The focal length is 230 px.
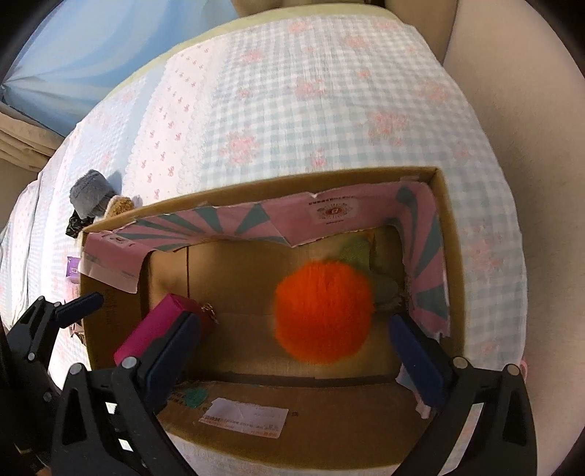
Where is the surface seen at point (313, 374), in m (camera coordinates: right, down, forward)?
(0.017, 0.106, 0.171)

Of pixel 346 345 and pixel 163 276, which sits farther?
pixel 163 276

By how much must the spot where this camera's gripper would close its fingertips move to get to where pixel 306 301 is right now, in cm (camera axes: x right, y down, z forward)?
(0.7, -0.5, 0.8)

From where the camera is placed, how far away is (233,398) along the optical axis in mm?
156

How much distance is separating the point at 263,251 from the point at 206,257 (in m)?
0.060

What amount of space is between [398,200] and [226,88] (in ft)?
0.962

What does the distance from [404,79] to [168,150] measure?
33.6 cm

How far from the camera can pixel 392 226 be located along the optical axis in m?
0.173

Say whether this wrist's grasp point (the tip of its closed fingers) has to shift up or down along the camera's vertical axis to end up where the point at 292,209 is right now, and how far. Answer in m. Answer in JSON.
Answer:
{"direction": "up", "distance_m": 0.060}

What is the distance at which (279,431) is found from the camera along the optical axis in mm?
113

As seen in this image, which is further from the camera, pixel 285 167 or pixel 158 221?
pixel 285 167

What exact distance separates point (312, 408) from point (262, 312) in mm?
92

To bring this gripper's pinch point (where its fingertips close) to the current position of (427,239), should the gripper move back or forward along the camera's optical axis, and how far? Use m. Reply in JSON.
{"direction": "back", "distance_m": 0.019}

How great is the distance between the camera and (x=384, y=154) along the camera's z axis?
7.63 inches

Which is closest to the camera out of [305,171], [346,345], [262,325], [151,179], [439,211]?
[439,211]

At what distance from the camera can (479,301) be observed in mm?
152

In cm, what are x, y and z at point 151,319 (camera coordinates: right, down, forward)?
(-11.2, 5.5, 14.6)

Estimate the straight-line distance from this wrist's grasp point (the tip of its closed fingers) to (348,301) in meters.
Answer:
0.033

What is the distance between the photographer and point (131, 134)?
30.1cm

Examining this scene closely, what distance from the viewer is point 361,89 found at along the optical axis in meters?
0.210

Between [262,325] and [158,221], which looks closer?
[158,221]

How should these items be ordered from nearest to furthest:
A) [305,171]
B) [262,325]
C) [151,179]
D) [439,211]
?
1. [439,211]
2. [262,325]
3. [305,171]
4. [151,179]

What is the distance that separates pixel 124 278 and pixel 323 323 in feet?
0.719

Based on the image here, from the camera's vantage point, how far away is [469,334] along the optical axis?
0.491 feet

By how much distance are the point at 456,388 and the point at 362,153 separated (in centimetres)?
20.5

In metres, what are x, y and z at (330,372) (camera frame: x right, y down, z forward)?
(0.031, 0.103, 0.168)

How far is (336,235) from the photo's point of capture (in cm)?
18.0
